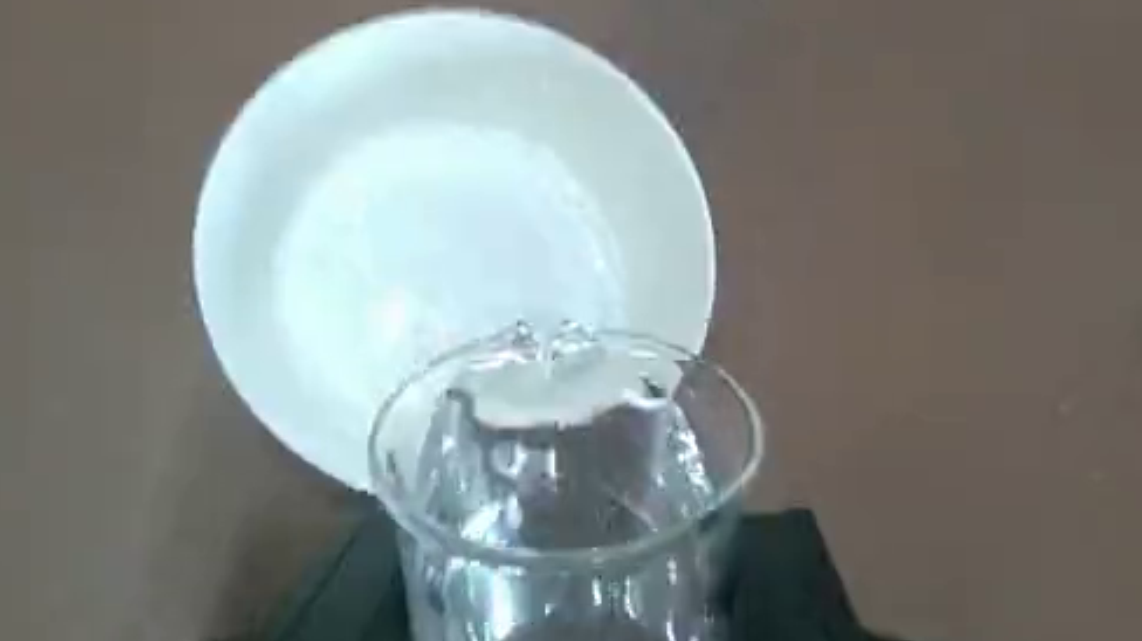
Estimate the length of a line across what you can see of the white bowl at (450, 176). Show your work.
Physical span ≈ 11.7 cm
Edges: (205, 321), (669, 127)
Span in pixels = sqrt((669 - 205)^2 + (321 - 127)^2) = 503 px
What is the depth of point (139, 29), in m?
0.25
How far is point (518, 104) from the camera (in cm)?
23.9
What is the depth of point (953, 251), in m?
0.30
